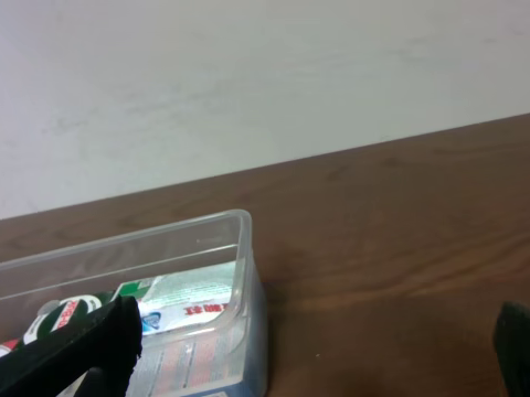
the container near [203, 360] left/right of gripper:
Left
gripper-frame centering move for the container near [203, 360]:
7.8 centimeters to the left / 13.0 centimeters down
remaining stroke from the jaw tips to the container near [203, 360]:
10.2 centimeters
